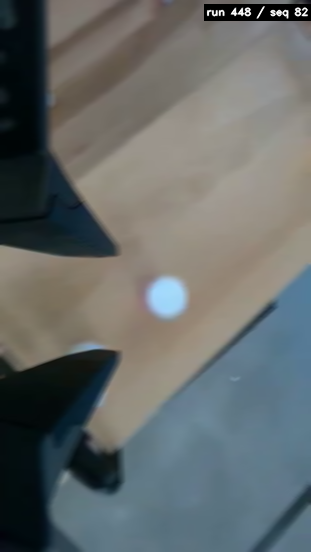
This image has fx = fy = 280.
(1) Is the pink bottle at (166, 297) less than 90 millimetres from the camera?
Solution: No
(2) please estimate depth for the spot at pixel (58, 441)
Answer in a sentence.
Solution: The spot at pixel (58, 441) sits about 62 millimetres away.
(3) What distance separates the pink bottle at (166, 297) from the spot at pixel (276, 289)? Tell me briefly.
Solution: Straight line: 134 millimetres.
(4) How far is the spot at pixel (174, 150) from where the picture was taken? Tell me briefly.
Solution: Somewhere near 250 millimetres.
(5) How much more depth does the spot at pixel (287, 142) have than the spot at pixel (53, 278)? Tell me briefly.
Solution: About 39 millimetres.
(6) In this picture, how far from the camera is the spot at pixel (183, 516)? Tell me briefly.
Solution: About 1257 millimetres from the camera.
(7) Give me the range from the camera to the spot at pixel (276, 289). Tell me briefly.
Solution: 265 millimetres from the camera.
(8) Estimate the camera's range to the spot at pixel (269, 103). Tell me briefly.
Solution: 267 millimetres or so.
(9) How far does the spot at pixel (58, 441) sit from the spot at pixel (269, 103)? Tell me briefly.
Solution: About 320 millimetres apart.
